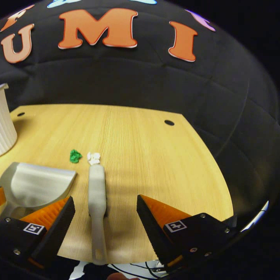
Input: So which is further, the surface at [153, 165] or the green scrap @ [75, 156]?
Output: surface at [153, 165]
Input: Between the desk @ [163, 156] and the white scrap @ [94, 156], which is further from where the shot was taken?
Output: desk
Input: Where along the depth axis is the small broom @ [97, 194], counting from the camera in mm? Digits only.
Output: 203
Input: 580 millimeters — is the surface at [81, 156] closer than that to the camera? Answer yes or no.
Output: Yes
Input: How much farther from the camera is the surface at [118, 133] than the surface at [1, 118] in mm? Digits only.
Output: 256
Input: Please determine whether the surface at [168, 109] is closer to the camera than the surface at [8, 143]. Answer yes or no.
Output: No
